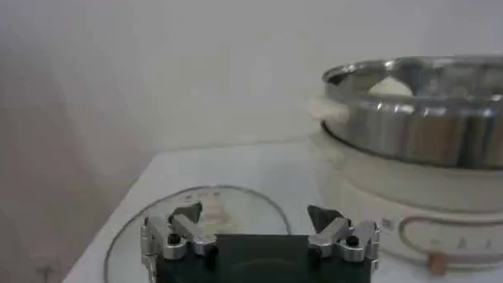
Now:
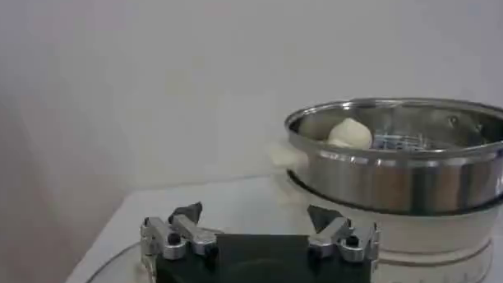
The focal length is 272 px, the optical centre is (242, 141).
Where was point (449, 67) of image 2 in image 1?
out of view
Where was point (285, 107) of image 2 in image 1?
[319, 71]
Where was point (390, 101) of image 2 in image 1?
[439, 60]
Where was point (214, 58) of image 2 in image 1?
[248, 18]
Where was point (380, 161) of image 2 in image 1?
[427, 110]
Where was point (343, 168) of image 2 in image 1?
[386, 118]
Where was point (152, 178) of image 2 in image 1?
[183, 141]
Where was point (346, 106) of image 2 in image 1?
[389, 65]
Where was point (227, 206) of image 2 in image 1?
[256, 168]
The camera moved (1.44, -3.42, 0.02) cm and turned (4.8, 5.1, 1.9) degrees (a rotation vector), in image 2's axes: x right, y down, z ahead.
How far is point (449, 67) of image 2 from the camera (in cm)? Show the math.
Same point in image 1: out of view, so can't triangulate
Depth: about 65.7 cm
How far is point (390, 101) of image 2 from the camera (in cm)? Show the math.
Same point in image 1: (439, 60)
Lens distortion: small
With the camera's turn undone = (439, 60) rotated by (-4.8, -5.1, -1.9) degrees = (398, 82)
Disparity in y = 82 - 101 = -19 px
Pixels from centre = 82 - 141 = -59 px
Depth = (focal length * move down - pixels from centre * move ahead) / disparity = (272 * (-3.42) - (-59) * 0.02) / (-19) = (-930.24 - (-1.18)) / (-19) = -929.06 / (-19) = 48.9 cm
